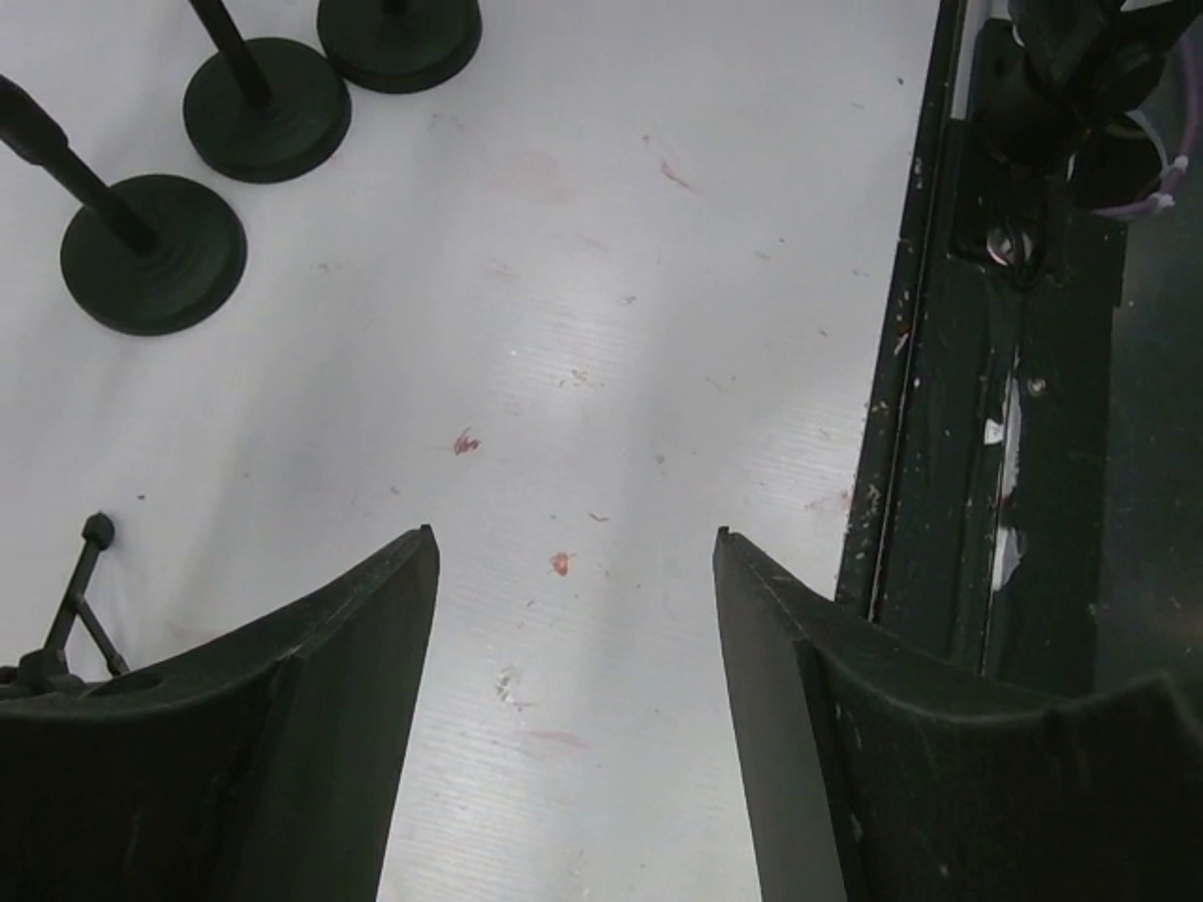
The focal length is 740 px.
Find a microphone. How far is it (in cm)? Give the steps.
Pixel: (265, 104)
Edge pixels: (189, 89), (348, 98)
Size in the image = √((348 - 189)² + (98 - 89)²) = 159 px
True size ≈ 10.8 cm
Depth = focal length · true size / size in the image = 740 · 10.8 / 159 = 50.3 cm
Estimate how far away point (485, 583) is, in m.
0.424
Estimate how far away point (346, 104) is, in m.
0.503
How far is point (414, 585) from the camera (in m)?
0.133
